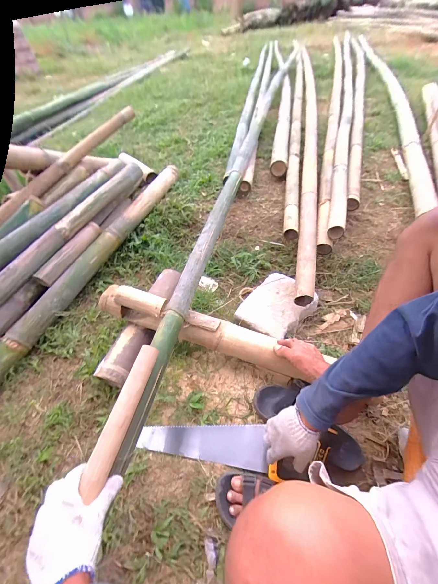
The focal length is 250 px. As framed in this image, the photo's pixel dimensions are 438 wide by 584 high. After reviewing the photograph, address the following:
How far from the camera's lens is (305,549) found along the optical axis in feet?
0.552

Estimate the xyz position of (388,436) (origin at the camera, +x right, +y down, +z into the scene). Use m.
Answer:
(0.422, 0.360, 0.614)

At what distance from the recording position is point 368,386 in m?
0.409

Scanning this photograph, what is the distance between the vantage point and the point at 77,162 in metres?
1.149

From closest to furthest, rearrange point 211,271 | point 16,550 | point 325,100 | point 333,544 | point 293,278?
1. point 333,544
2. point 16,550
3. point 293,278
4. point 211,271
5. point 325,100

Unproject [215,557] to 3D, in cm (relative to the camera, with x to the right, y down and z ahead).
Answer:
(-0.8, 53.9, 50.1)

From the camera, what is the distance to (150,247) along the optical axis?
1.093m

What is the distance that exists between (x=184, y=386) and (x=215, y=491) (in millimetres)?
257

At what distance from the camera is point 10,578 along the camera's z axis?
0.500 m

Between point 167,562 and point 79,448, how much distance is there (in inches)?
13.13

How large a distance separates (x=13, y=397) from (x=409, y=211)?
156.1 cm

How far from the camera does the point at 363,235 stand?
3.200ft

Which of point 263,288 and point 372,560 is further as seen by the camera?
point 263,288

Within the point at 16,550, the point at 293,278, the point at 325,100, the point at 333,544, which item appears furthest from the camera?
the point at 325,100

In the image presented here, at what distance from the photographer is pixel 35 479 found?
0.596 metres

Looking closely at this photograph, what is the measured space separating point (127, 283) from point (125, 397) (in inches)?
24.62

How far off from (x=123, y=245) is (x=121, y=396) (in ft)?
2.582

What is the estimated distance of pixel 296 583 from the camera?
0.157 metres

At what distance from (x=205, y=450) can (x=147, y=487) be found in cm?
15.5

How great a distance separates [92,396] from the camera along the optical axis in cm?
72.3

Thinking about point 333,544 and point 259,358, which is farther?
point 259,358

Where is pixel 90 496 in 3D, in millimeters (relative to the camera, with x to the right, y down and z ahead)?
(-203, 324, 392)

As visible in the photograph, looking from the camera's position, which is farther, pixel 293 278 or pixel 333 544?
pixel 293 278
